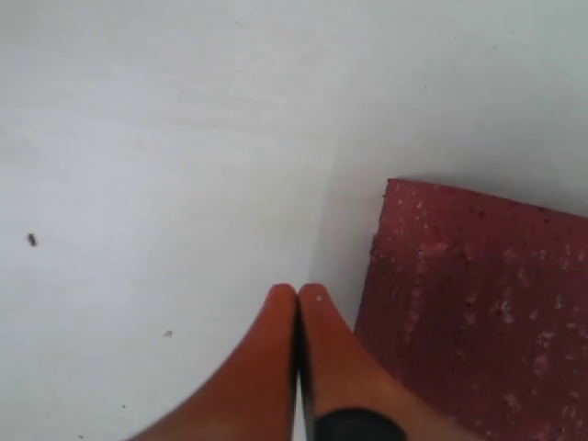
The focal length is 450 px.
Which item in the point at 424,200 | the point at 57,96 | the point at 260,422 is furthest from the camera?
the point at 57,96

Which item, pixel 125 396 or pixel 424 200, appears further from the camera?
pixel 125 396

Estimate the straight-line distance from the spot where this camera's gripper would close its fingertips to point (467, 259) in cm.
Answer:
5.8

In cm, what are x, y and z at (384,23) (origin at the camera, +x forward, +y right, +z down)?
(18.7, 3.7, -7.2)

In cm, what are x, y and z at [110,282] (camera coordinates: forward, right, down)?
(18.3, -7.3, 3.3)

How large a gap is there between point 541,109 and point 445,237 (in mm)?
98

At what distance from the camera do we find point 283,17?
0.18 metres

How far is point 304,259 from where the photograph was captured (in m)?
0.19

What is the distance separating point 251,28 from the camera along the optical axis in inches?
7.09

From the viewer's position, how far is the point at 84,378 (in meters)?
0.18

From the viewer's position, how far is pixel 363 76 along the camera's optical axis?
18.8 cm

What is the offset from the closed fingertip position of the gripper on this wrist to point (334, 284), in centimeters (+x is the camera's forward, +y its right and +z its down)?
(7.5, 1.6, 0.5)

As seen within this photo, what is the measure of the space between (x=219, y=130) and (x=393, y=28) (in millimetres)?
83

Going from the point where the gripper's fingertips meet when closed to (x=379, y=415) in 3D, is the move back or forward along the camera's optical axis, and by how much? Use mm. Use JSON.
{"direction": "back", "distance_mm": 57}

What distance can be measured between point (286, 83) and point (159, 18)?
0.178ft

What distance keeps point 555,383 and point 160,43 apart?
185 mm

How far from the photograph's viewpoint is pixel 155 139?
18.0 centimetres

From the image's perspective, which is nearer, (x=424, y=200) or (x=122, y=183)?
(x=424, y=200)

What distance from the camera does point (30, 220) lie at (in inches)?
6.98

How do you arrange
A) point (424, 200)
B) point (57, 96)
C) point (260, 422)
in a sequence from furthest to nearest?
point (57, 96) > point (424, 200) > point (260, 422)

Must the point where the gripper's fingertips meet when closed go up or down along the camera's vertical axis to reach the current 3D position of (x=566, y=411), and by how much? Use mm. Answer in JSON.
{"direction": "down", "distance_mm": 38}

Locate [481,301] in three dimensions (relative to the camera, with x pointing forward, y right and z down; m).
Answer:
(0.142, 0.059, 0.032)

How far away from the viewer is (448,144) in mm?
195

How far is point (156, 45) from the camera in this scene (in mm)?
176

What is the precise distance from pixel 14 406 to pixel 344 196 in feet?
0.52

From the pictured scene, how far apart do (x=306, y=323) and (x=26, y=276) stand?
13.7 centimetres

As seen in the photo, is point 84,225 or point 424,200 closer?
point 424,200
